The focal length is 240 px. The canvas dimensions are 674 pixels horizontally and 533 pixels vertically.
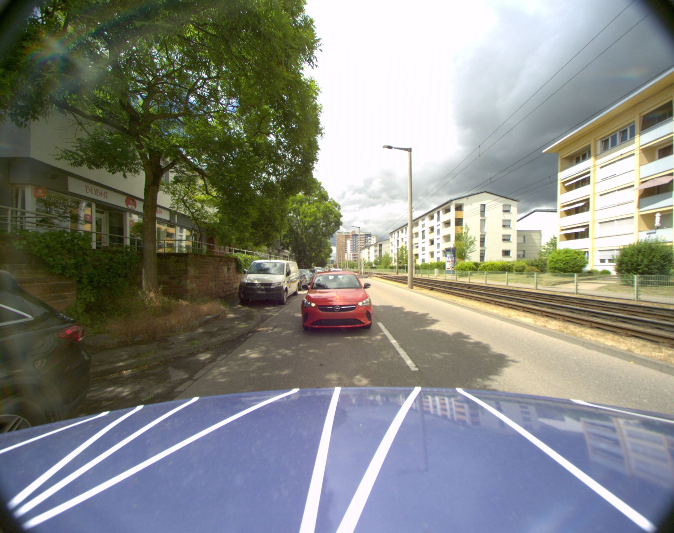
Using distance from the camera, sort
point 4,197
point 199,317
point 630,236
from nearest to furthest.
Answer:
point 199,317, point 4,197, point 630,236

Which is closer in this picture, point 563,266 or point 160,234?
point 160,234

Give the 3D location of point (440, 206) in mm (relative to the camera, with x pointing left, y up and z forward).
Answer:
(-20521, 12507, 47472)

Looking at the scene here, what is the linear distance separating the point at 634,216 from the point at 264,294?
96.6 feet

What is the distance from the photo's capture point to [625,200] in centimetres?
2041

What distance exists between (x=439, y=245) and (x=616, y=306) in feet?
132

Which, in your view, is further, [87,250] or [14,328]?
[87,250]

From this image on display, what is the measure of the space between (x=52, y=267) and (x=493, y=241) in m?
51.1

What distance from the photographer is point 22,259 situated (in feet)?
12.0

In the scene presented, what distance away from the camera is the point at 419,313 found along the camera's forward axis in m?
7.70

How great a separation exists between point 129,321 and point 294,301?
23.8 feet

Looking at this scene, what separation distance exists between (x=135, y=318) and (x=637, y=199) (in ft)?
107

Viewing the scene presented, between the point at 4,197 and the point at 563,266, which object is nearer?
the point at 4,197

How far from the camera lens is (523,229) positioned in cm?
4417

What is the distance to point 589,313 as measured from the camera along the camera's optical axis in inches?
306

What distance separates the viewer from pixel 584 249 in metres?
23.9

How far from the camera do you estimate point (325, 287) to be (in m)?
8.23

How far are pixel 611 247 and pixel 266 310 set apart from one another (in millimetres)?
30385

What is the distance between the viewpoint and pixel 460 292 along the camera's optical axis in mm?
14913

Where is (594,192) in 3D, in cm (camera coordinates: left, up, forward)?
(-2467, 732, 2280)

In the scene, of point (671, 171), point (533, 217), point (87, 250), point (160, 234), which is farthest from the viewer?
point (533, 217)

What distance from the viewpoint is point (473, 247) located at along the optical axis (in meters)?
42.6

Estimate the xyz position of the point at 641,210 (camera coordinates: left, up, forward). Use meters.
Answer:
(-24.29, 4.68, 18.94)
